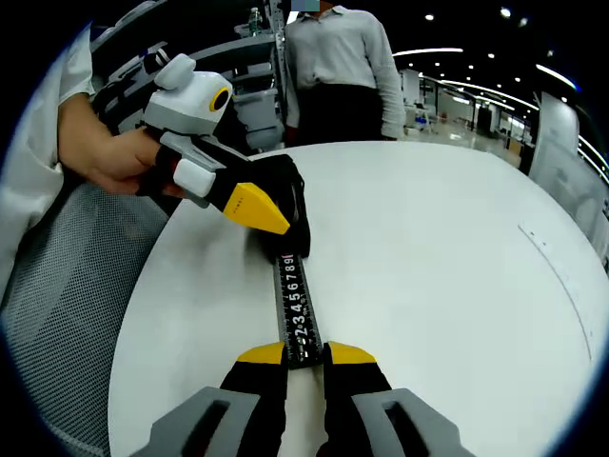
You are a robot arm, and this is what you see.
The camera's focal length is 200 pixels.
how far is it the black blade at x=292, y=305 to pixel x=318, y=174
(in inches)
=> 11.2 inches
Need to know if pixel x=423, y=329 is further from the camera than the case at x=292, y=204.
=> no
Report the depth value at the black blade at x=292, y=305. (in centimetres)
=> 14.3 centimetres
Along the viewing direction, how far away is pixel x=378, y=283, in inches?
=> 6.6 inches
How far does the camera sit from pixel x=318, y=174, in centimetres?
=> 36.7 centimetres
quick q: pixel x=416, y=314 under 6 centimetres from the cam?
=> no
